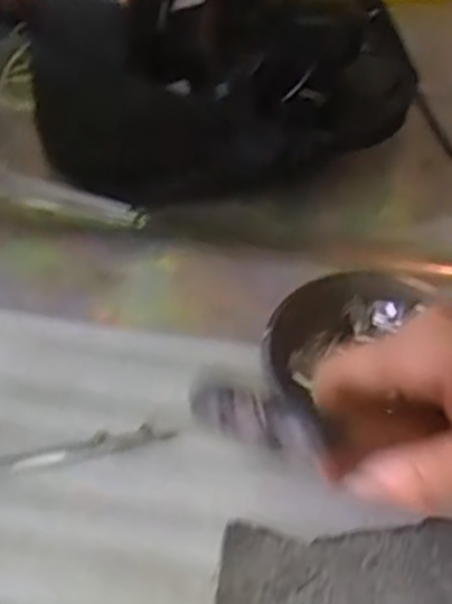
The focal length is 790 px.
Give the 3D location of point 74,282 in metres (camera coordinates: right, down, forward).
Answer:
(-0.087, -0.011, 0.463)

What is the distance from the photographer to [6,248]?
1.581 feet

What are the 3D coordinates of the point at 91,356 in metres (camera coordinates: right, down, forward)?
(-0.071, 0.029, 0.425)

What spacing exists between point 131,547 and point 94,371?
9.7cm

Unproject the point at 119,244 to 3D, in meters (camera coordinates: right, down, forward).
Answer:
(-0.065, -0.035, 0.487)

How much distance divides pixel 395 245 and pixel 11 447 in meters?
0.253

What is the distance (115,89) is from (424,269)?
0.219 metres

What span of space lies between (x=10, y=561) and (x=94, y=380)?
0.321ft

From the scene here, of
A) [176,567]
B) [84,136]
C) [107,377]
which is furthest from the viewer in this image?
[84,136]

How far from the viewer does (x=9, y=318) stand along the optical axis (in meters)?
0.434

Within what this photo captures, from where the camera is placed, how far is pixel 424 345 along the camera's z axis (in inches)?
10.48

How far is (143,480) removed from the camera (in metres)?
0.383

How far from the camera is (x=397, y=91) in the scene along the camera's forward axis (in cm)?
50.6

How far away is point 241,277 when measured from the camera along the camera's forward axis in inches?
18.50

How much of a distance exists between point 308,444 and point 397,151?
352 millimetres

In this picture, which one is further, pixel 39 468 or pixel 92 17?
pixel 92 17

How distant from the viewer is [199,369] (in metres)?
0.416

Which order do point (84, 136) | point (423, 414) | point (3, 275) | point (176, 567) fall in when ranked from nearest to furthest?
point (423, 414)
point (176, 567)
point (3, 275)
point (84, 136)

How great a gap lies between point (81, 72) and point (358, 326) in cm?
22.7

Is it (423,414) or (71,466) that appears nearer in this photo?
(423,414)

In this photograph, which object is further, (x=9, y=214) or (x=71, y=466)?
(x=9, y=214)

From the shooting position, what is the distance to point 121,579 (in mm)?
355

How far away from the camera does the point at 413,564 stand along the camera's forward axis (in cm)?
30.6
